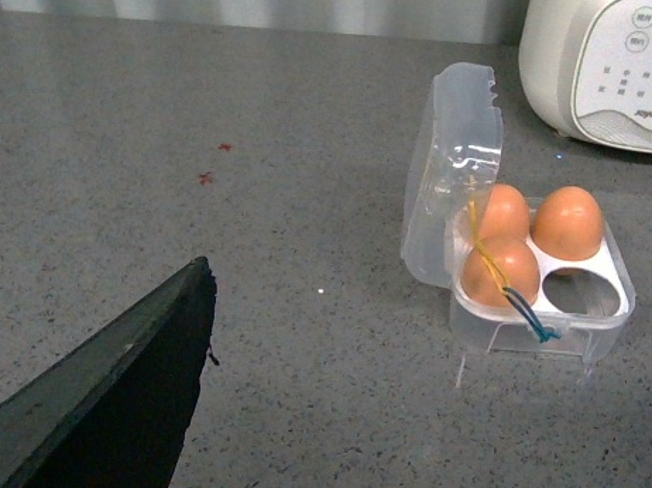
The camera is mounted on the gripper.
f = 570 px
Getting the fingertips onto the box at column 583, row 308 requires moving 9.8 cm right, 16.1 cm down and 15.5 cm forward.
